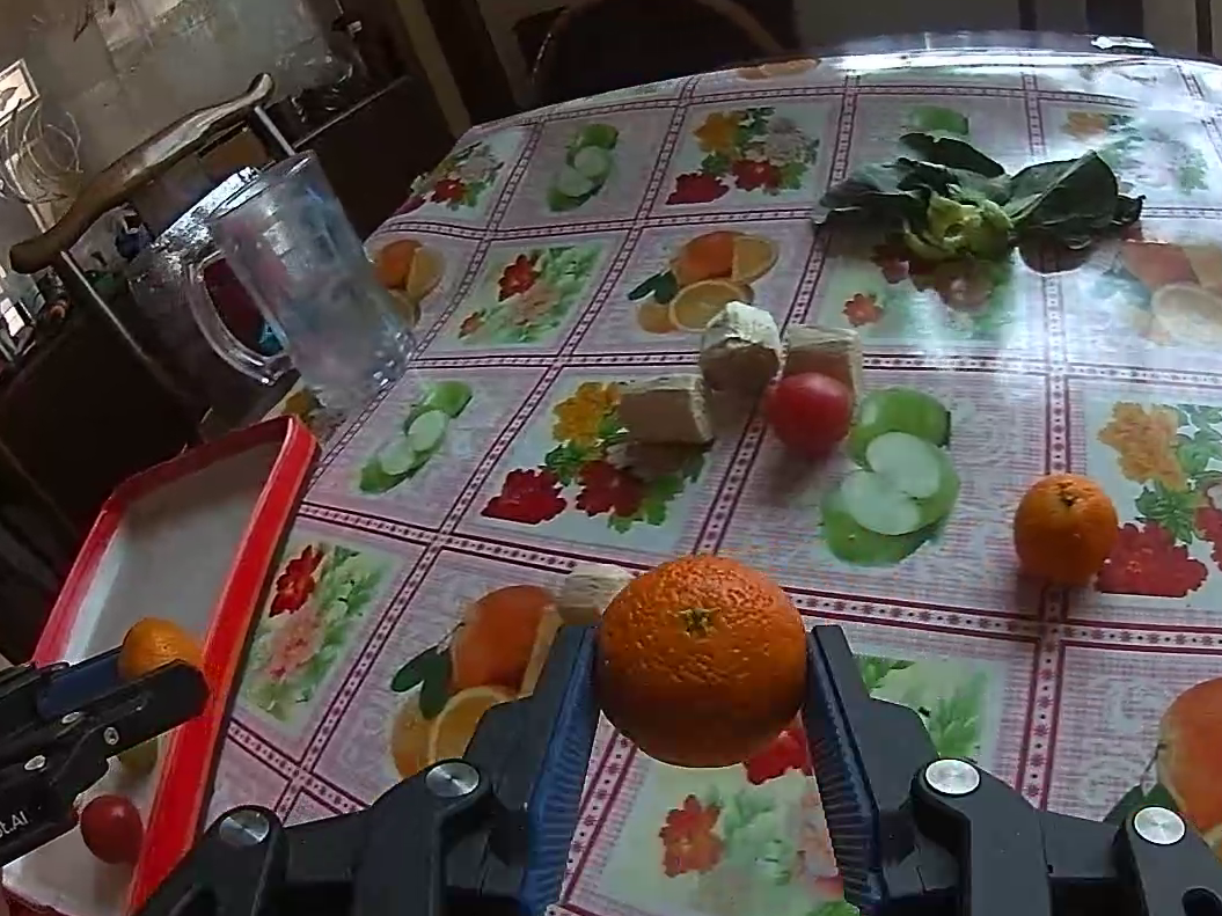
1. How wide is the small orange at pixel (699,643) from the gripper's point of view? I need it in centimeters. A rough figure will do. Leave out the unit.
3
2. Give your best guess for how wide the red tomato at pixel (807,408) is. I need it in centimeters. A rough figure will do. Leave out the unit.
3
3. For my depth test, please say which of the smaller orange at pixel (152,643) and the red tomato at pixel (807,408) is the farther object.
red tomato
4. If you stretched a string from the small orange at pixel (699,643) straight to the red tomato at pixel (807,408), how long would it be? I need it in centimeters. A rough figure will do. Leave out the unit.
17
